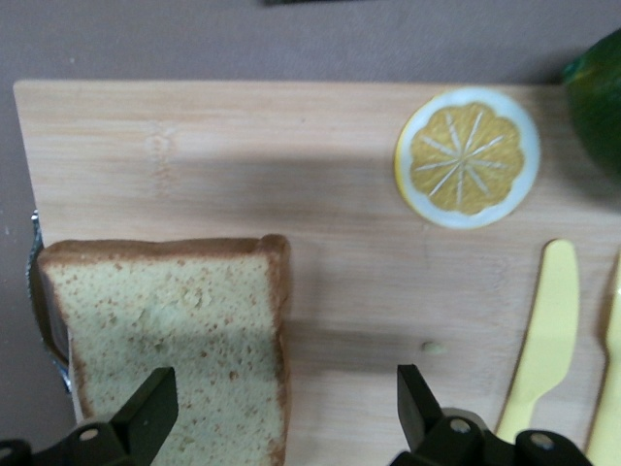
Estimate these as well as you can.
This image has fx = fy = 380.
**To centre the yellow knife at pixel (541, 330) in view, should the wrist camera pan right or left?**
right

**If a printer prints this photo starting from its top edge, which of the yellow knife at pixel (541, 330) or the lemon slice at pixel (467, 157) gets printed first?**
the lemon slice

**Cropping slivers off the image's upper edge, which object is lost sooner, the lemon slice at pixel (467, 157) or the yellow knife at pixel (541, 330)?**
the lemon slice

